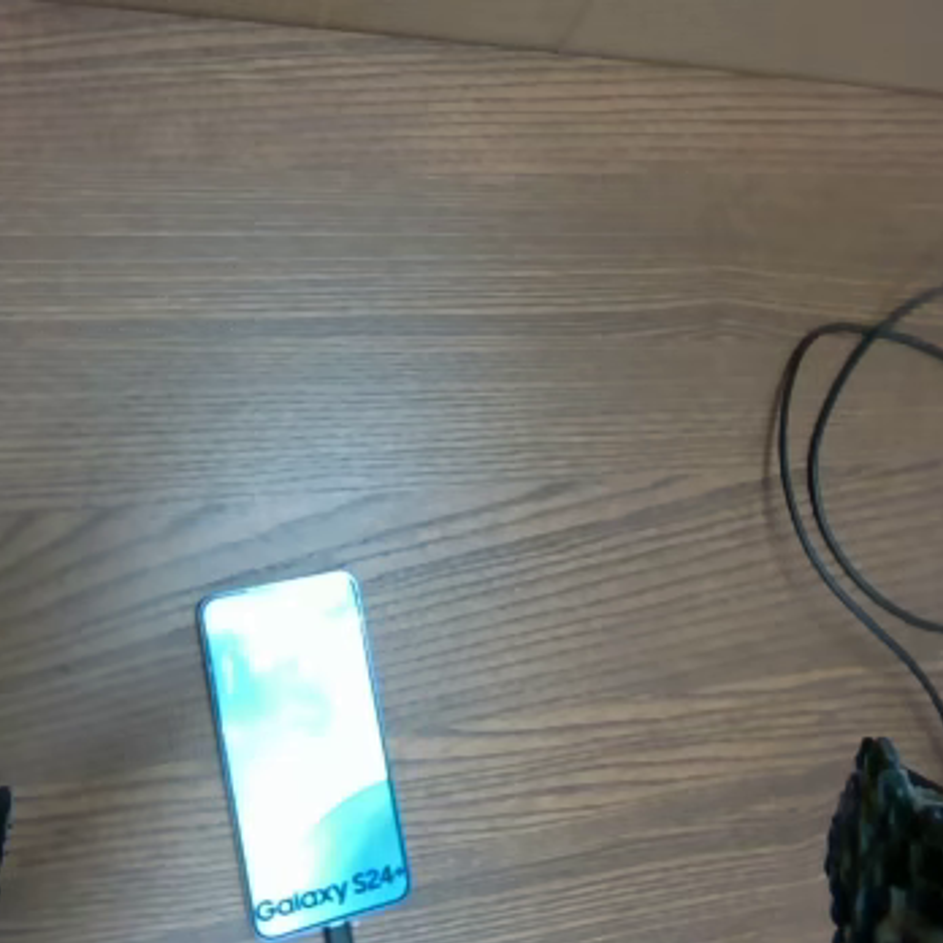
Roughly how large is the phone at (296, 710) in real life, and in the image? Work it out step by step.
True size ≈ 15.8 cm
Edges: (274, 582), (334, 921)
Apparent size = √((334 − 274)² + (921 − 582)²) = 344 px
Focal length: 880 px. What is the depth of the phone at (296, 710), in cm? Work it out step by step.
Depth = focal length × true size / apparent size = 880 × 15.8 / 344 = 40.4 cm
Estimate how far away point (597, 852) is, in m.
0.456
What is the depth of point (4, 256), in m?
0.411
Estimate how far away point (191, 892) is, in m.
0.396
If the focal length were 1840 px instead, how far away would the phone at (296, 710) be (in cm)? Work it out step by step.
Depth = focal length × true size / apparent size = 1840 × 15.8 / 344 = 84.5 cm
